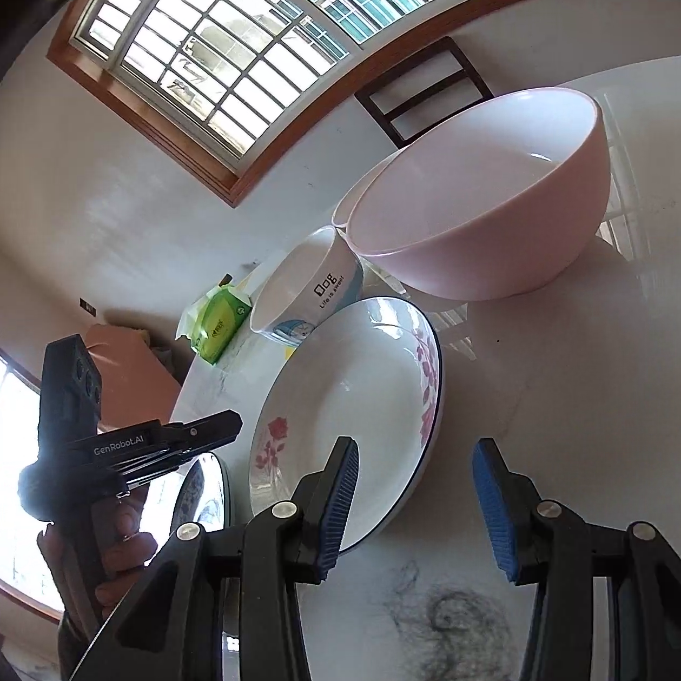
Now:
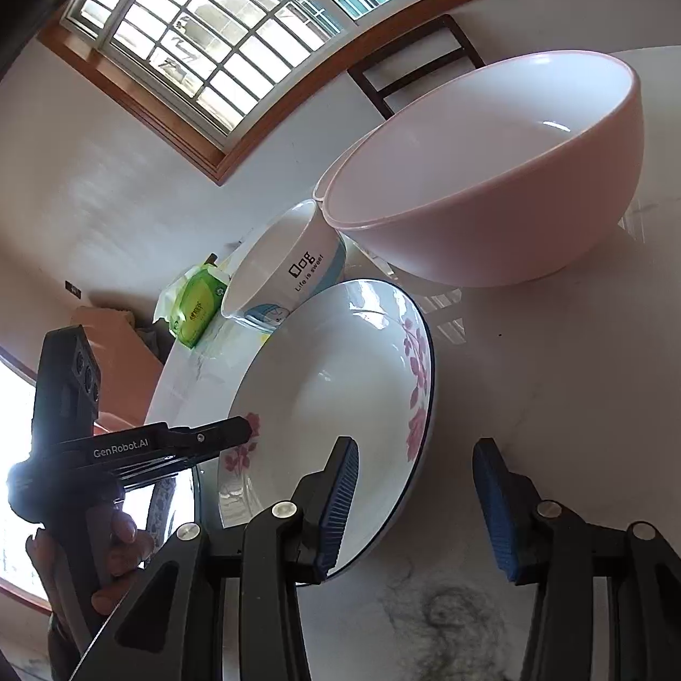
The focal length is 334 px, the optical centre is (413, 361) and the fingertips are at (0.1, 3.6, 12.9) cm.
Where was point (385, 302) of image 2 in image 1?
[401, 316]
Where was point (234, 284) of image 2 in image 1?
[261, 302]
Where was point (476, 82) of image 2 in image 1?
[472, 118]
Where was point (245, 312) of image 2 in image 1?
[274, 327]
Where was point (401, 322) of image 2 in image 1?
[414, 333]
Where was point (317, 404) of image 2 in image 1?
[338, 407]
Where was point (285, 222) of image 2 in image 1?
[307, 245]
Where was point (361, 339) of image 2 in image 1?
[378, 347]
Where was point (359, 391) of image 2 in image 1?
[378, 397]
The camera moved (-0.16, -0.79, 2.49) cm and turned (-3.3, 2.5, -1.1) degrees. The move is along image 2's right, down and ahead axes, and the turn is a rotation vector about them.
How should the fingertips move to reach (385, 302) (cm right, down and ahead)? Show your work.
Same point in image 1: (401, 316)
Lens distortion: small
Without the rotation = (401, 316) rotated by (3.3, -2.5, 1.1) degrees = (387, 296)
Shift in y = 296 - 302 = -6 px, too small to triangulate
Estimated depth ≈ 16.6 cm
Right of the camera = (x - centre x) × depth / focal length = (385 - 413) × 16.6 / 334 = -1.4 cm
Down from the camera = (y - centre y) × depth / focal length = (302 - 361) × 16.6 / 334 = -2.9 cm
From the fingertips = (right, down, depth) - fingertips = (-1.4, -2.9, 16.6) - (0.1, 3.6, 12.9) = (-1.5, -6.5, 3.7) cm
Between the fingers? no
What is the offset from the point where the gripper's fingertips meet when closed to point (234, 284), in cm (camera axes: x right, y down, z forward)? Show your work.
Same point in image 1: (261, 302)
Lens distortion: too large to triangulate
Estimated depth ≈ 25.6 cm
Right of the camera ≈ -15.7 cm
Down from the camera ≈ -6.8 cm
From the fingertips = (right, down, depth) - fingertips = (-15.7, -6.8, 25.6) - (0.1, 3.6, 12.9) = (-15.8, -10.4, 12.7) cm
Between the fingers? no
